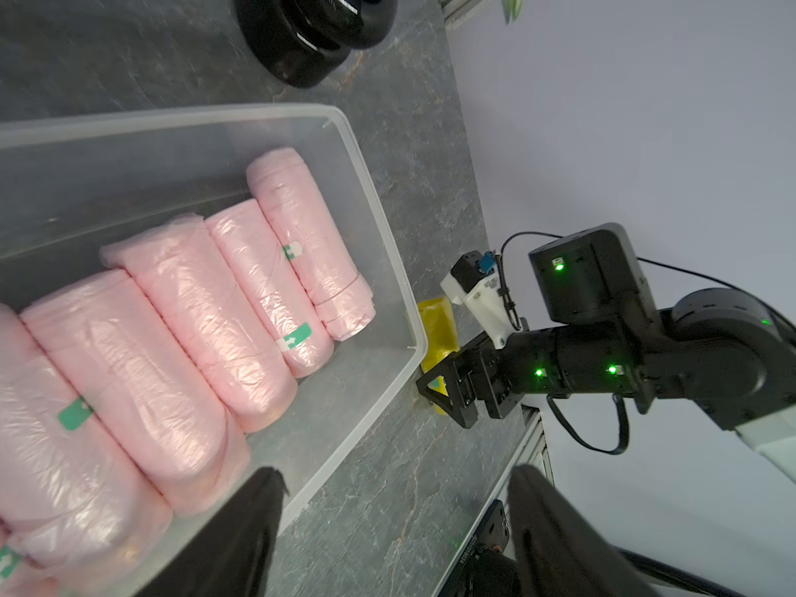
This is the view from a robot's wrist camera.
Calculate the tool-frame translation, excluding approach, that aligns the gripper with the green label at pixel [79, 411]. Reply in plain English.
The in-plane displacement from the gripper axis to the green label at pixel [79, 411] amounts to 147 mm left and 30 mm down.

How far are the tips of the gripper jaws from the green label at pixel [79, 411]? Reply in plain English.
About 160 mm straight-line.

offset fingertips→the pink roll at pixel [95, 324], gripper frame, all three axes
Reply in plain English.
Should be 143 mm left, 2 mm up and 77 mm forward.

